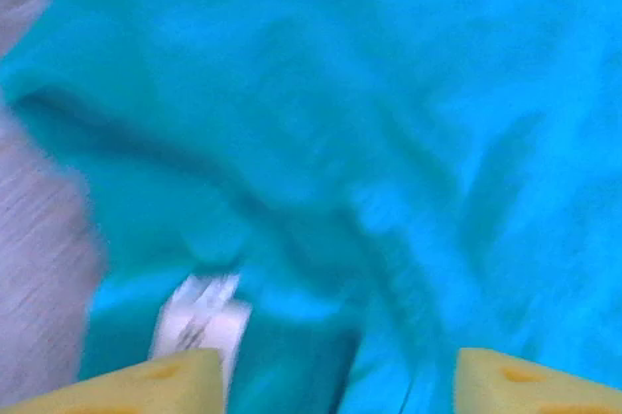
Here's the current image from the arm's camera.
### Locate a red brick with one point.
I can't see the red brick here.

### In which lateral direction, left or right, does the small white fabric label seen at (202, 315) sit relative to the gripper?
For alignment with the small white fabric label seen at (202, 315), the direction of travel is left.

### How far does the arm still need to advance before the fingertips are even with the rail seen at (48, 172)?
I can't find the rail in this picture.

